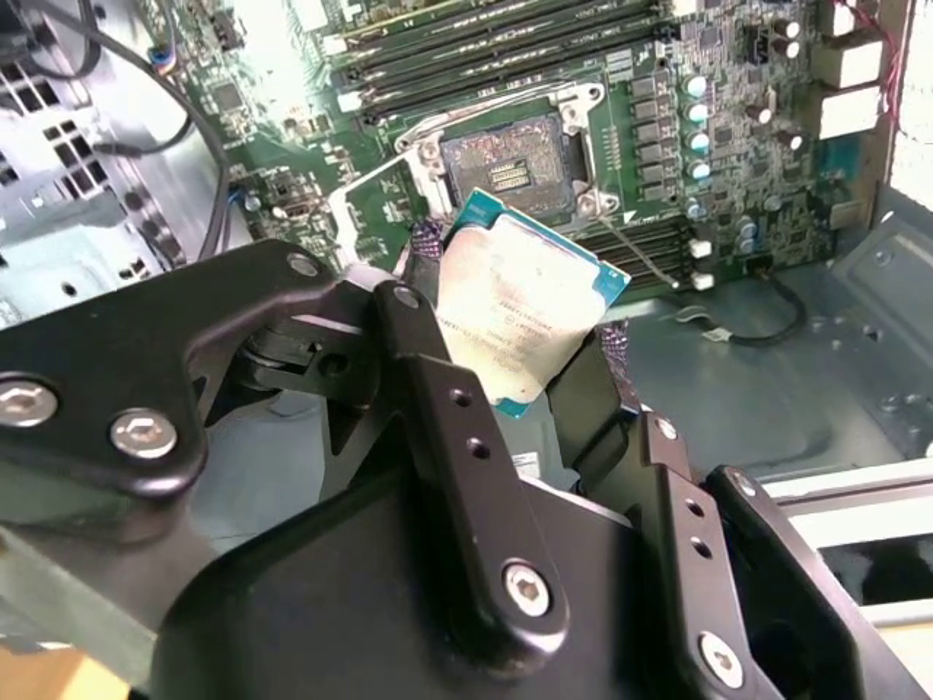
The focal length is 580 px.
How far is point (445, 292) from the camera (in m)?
0.141
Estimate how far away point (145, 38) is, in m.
0.268
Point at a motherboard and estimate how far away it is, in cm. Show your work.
Location: (643, 124)
Opposite edges: (225, 147), (857, 147)
Size in the image = 857 - 225 = 632 px
Real size ~ 30.5 cm
Depth = focal length * real size / size in the image = 580 * 30.5 / 632 = 28.0 cm
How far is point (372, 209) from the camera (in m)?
0.305
